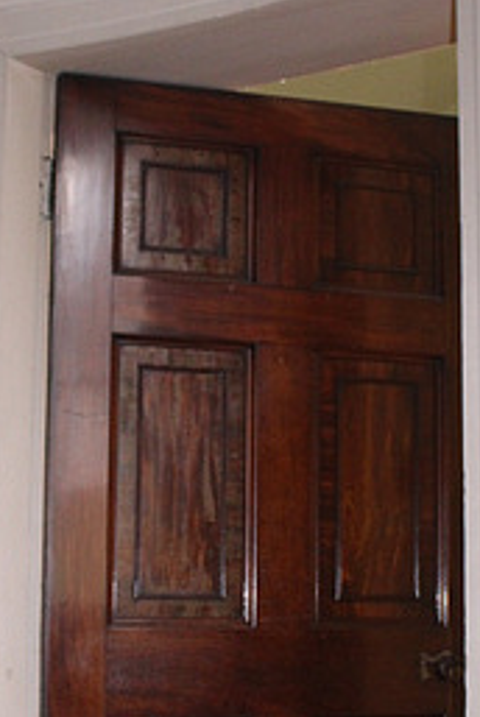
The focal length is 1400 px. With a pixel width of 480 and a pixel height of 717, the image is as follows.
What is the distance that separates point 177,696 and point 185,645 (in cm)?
11

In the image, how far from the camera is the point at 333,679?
10.4ft

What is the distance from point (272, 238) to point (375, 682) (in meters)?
1.06

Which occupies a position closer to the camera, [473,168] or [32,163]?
[473,168]

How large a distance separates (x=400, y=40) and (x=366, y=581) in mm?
1219

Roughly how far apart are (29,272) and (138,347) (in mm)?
297

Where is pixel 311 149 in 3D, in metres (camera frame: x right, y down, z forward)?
(0.17, -0.50, 3.37)

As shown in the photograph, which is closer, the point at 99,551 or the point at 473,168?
the point at 473,168

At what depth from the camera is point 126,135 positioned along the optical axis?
3.30 meters

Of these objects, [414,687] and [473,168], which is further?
[414,687]

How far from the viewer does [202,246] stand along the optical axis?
329 centimetres

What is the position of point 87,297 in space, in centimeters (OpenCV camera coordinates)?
(-34, -14, 320)

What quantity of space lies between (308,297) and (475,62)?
847 mm

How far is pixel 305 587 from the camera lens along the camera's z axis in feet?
10.5

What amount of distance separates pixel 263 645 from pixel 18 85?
54.5 inches

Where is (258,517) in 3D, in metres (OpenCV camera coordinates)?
(0.04, 0.37, 3.19)

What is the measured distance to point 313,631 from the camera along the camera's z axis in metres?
3.17

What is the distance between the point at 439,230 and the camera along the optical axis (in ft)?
11.3

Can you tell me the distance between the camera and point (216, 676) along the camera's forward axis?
3.11 metres

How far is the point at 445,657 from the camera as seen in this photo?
3.22 m

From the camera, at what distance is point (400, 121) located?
3460 mm
